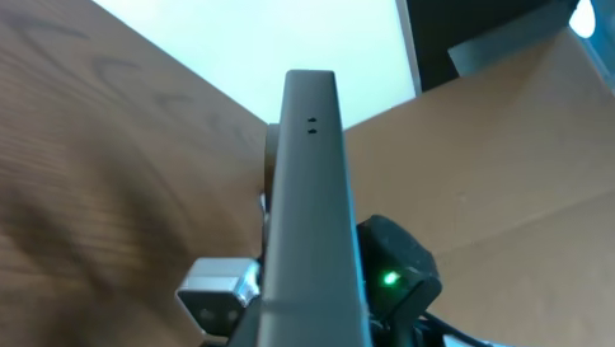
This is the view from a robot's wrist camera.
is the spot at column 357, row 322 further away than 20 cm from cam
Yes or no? no
